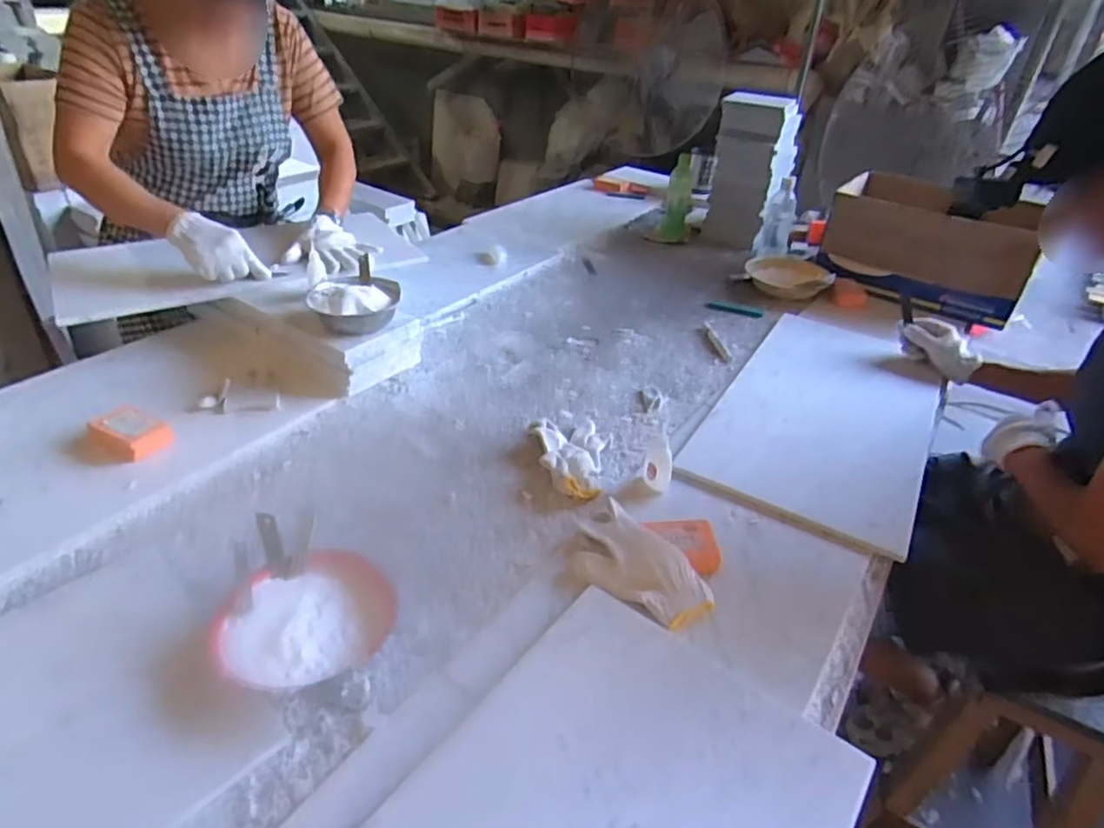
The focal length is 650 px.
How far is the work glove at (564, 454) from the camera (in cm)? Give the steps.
Endpoints: (584, 418), (584, 500)
Actual span ~ 11.6 cm
Span in pixels = 500 - 418 = 82 px
Distance = focal length * actual span / span in pixels = 650 * 11.6 / 82 = 92.0 cm
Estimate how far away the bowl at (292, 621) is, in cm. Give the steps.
Endpoints: (212, 659), (394, 588)
Actual span ~ 19.4 cm
Span in pixels = sqrt((394 - 212)**2 + (659 - 588)**2) = 195 px
Distance = focal length * actual span / span in pixels = 650 * 19.4 / 195 = 64.7 cm
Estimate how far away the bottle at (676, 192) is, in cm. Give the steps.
Endpoints: (687, 153), (670, 242)
Actual span ~ 23.7 cm
Span in pixels = sqrt((687 - 670)**2 + (242 - 153)**2) = 91 px
Distance = focal length * actual span / span in pixels = 650 * 23.7 / 91 = 169.3 cm
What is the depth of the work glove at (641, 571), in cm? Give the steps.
Endpoints: (575, 518), (704, 616)
Actual span ~ 18.4 cm
Span in pixels = sqrt((704 - 575)**2 + (616 - 518)**2) = 162 px
Distance = focal length * actual span / span in pixels = 650 * 18.4 / 162 = 73.8 cm
